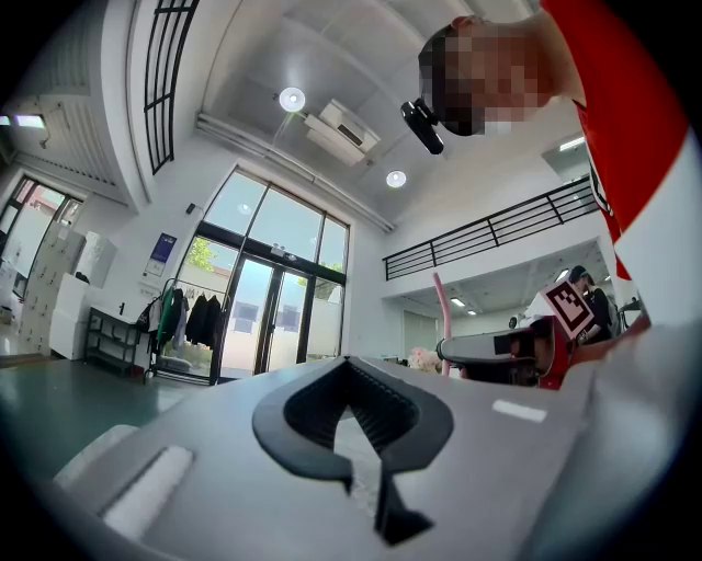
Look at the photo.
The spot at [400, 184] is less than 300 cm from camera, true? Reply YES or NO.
NO
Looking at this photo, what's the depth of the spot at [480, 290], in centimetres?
403.4 cm
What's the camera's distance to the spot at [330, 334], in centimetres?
366.1 cm
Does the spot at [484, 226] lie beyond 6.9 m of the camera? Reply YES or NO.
NO
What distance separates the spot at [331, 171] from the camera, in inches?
170.0 in
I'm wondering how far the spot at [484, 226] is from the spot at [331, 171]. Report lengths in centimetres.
422.5 cm
